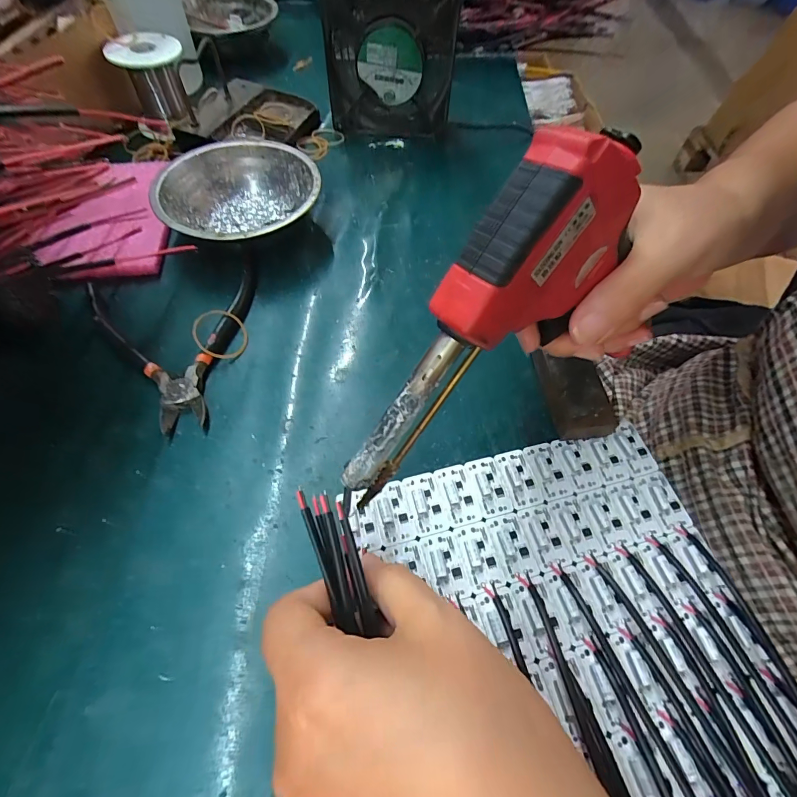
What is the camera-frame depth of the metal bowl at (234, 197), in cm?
33.0
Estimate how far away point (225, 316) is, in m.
0.274
